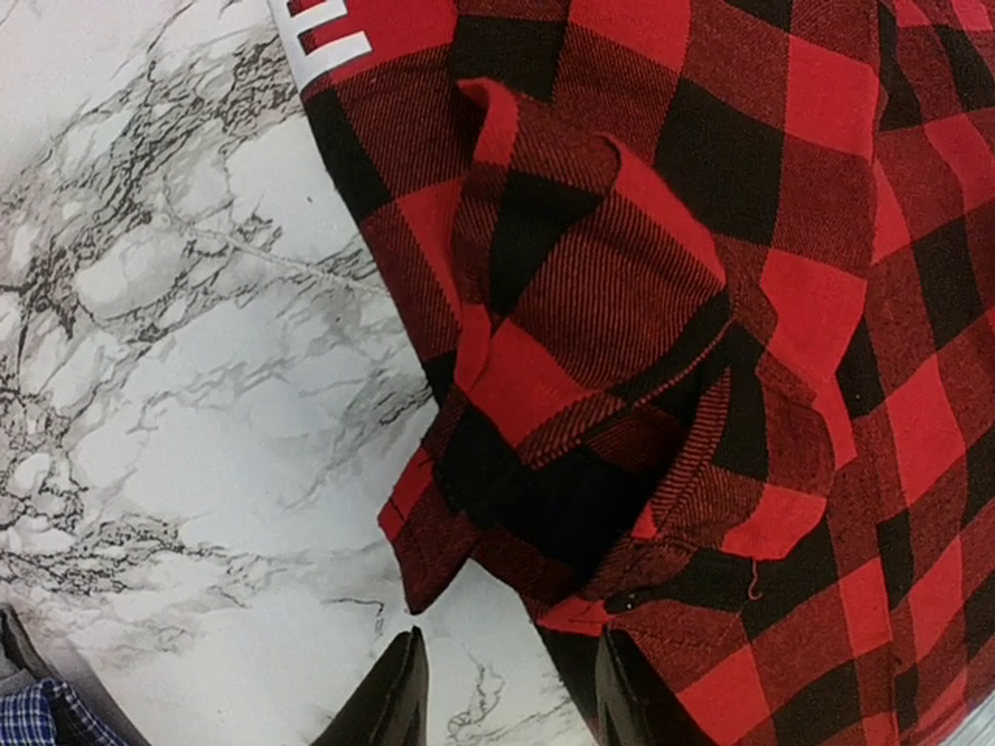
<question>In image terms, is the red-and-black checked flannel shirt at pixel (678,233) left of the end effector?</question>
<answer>no</answer>
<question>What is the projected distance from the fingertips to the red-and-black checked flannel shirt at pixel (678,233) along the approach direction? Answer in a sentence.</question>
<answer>Along the tool axis, the red-and-black checked flannel shirt at pixel (678,233) sits beyond the tool tip by 3.7 centimetres.</answer>
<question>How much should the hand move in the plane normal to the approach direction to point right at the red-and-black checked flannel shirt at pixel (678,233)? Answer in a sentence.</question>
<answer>The in-plane displacement from the gripper axis to the red-and-black checked flannel shirt at pixel (678,233) amounts to 3.2 centimetres to the right and 7.4 centimetres up.</answer>
